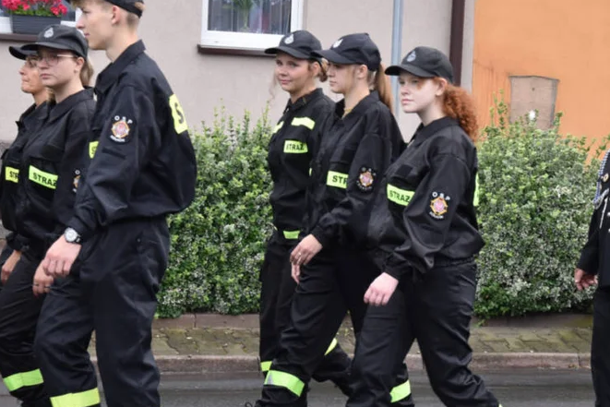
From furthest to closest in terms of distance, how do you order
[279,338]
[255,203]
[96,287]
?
[255,203]
[279,338]
[96,287]

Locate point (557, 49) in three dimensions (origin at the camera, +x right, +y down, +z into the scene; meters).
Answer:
(2.66, -1.62, 14.99)

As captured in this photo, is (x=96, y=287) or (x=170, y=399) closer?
(x=96, y=287)

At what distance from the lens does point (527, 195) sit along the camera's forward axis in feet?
35.4

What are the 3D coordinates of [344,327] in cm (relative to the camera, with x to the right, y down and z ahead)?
(30, 93, 1067)

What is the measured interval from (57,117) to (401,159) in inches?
59.1

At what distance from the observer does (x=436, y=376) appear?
5.80 meters

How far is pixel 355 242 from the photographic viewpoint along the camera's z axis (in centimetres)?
628

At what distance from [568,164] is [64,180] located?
5970 millimetres

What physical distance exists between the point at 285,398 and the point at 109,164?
156 centimetres

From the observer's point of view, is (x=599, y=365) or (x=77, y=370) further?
(x=599, y=365)

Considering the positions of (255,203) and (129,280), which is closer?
(129,280)

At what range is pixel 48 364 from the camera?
5.55 m

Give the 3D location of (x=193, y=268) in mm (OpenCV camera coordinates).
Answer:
(-810, 469, 10352)

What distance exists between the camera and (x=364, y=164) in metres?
6.27

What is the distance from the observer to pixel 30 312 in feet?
20.5

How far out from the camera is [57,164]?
6071 mm

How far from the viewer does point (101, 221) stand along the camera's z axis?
17.4ft

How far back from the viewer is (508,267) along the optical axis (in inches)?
423

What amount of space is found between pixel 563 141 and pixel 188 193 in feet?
20.3

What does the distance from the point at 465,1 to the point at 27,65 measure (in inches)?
344

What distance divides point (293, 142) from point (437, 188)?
1.34 m

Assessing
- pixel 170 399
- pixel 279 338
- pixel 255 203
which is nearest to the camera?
pixel 279 338
